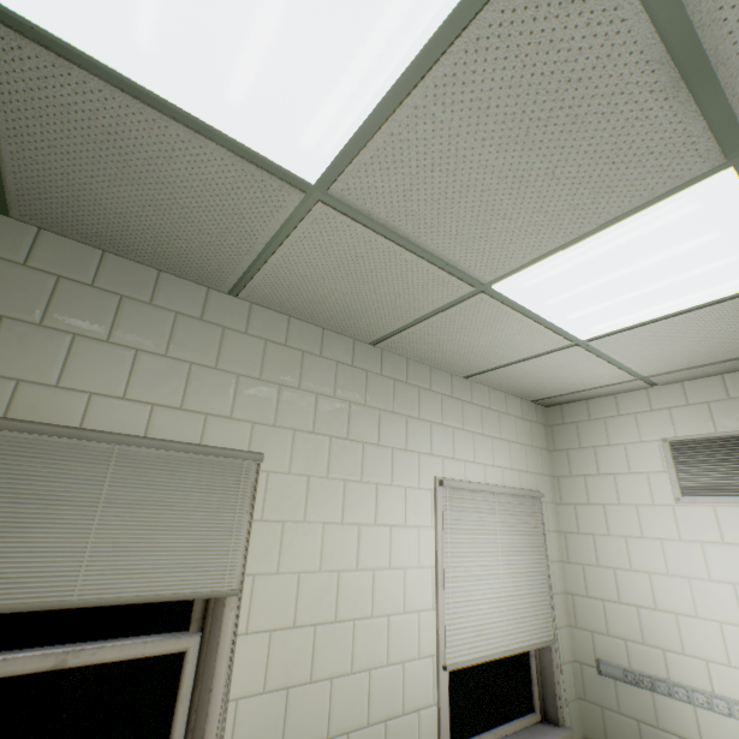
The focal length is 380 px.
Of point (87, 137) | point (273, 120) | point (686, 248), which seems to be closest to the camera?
point (273, 120)

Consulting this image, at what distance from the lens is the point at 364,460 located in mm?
2493

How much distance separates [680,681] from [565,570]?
95 cm

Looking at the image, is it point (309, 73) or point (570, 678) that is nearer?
point (309, 73)

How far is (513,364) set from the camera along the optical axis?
2970mm

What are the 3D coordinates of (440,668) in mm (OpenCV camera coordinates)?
(440, 1864, 2413)

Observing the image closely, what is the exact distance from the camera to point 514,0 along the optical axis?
0.89 metres

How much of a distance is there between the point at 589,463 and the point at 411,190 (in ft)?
10.5

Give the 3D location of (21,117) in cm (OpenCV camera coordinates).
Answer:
(-112, -81, 121)

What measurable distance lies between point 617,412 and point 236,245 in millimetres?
3445

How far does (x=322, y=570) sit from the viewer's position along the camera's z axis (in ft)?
7.00

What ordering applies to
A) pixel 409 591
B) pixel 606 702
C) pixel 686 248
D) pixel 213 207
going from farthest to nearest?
1. pixel 606 702
2. pixel 409 591
3. pixel 686 248
4. pixel 213 207

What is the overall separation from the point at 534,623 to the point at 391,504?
65.0 inches

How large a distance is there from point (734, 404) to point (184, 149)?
3.80m

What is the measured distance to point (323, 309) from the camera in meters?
2.29

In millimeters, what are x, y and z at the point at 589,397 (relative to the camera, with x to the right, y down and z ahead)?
(2056, 258, 3634)

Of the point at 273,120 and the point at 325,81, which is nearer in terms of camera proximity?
the point at 325,81

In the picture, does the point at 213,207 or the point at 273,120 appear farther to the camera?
the point at 213,207

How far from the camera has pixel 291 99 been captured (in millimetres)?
1125

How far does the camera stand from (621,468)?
11.0ft

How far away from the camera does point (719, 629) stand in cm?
265

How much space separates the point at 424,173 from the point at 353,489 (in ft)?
5.88

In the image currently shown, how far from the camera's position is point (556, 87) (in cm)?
107
